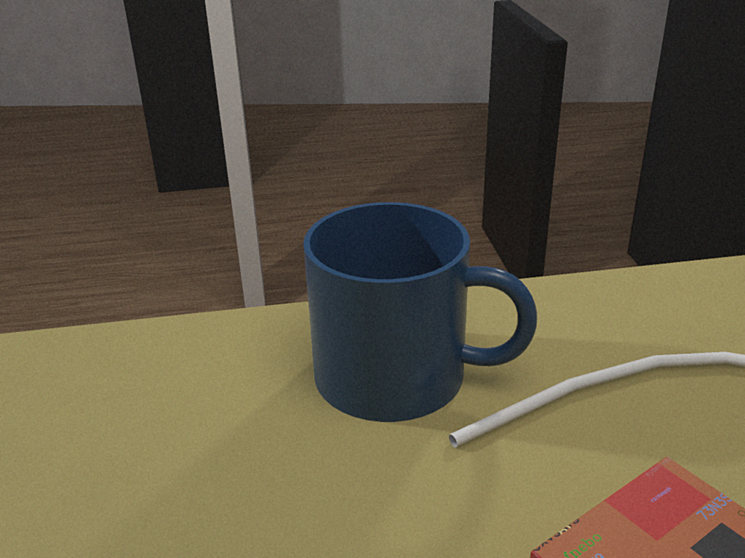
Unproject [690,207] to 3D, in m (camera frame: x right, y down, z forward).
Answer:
(0.747, -0.169, 1.866)

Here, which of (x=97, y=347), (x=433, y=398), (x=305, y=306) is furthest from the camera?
(x=305, y=306)

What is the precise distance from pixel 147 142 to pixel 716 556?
2.67 metres

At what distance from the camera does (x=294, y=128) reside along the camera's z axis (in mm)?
2819

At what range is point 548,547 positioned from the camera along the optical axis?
12.06 inches

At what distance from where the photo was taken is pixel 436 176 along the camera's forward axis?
96.19 inches

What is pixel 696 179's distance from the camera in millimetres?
1829

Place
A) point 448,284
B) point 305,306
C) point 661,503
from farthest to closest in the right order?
point 305,306
point 448,284
point 661,503

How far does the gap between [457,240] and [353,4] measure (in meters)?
2.61

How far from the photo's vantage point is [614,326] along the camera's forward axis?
18.84 inches

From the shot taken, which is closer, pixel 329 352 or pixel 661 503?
pixel 661 503

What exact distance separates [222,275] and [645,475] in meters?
1.71

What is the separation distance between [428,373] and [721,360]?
17.0 centimetres

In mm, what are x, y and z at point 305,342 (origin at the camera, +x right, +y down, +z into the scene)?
(-40, 38, 472)

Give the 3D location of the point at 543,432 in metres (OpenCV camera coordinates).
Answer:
(0.087, 0.078, 0.402)

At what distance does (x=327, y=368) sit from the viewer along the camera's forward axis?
41.2 centimetres

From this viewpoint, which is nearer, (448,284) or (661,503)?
(661,503)

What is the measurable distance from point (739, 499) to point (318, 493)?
19.3 cm

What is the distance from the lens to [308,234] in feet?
1.34

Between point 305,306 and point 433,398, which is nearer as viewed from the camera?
point 433,398

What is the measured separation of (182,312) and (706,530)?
1632 mm

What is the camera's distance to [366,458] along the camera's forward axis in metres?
0.39

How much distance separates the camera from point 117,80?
302.8cm
